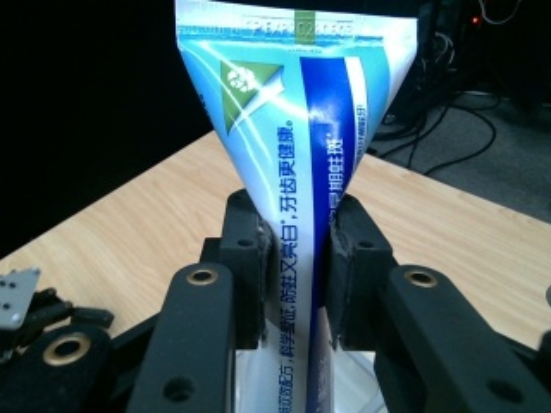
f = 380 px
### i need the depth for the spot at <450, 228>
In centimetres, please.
About 42.6 cm

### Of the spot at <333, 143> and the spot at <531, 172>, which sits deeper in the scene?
The spot at <531, 172>

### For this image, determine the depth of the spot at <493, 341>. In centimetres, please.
About 5.8 cm

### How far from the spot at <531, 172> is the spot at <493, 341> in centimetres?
About 158.6 cm

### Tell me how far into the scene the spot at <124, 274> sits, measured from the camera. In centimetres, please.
About 44.0 cm

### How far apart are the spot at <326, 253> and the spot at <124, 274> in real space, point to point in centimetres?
About 40.7 cm

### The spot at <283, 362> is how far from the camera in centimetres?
About 9.3 cm

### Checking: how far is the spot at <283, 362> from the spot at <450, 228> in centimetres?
About 38.5 cm

